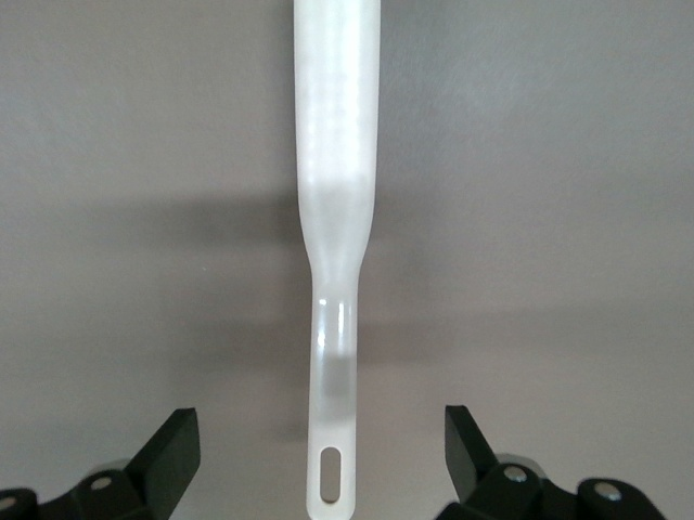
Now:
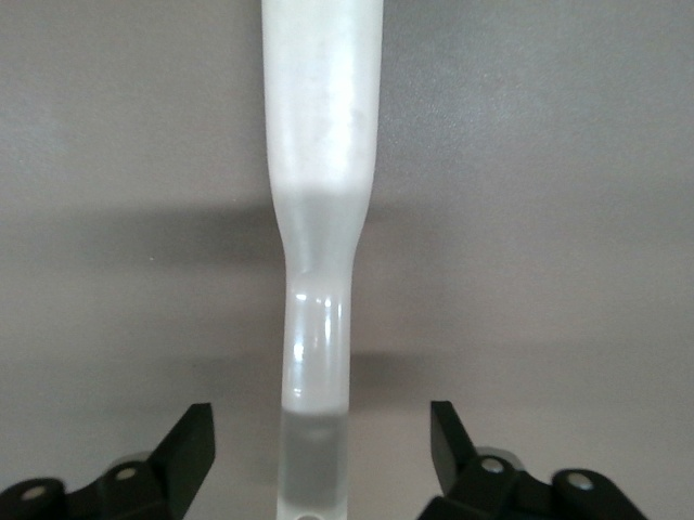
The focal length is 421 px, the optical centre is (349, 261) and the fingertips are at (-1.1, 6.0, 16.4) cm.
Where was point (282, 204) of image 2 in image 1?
[306, 210]
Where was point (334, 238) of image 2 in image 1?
[347, 245]
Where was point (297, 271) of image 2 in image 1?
[318, 276]
